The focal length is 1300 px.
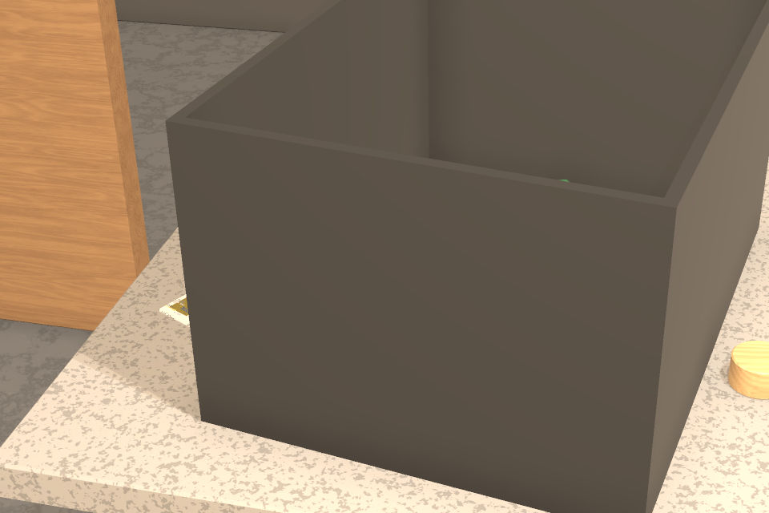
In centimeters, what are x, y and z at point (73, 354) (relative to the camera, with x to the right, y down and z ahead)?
(-50.9, 16.1, 212.3)

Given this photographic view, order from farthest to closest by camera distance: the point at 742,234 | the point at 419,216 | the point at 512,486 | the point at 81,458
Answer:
the point at 742,234 → the point at 81,458 → the point at 512,486 → the point at 419,216

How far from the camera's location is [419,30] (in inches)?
42.76

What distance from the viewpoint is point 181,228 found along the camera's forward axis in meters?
0.794

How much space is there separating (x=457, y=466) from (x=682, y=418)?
0.155m

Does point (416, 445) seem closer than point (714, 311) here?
Yes

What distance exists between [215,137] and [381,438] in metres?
0.215

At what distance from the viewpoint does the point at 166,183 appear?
2.644 meters

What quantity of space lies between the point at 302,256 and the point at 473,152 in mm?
410

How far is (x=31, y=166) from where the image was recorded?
2037 mm

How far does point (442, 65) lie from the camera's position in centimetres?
111.5

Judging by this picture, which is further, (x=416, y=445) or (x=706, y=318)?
(x=706, y=318)

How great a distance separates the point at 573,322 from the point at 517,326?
0.034 metres

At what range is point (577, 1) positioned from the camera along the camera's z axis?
103.8 cm

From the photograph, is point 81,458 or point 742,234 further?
point 742,234

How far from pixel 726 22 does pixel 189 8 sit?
2.571 m

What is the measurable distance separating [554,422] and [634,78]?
1.309 feet

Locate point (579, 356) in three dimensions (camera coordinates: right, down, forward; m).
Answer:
(0.108, 0.055, 0.720)

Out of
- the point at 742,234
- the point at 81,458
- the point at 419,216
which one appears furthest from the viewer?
the point at 742,234

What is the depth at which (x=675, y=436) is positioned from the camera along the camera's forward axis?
0.819 meters

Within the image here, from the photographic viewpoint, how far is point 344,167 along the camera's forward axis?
723 millimetres

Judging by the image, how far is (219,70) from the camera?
316.4 cm

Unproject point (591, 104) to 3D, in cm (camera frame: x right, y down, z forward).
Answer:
(17.2, -12.6, 107.7)
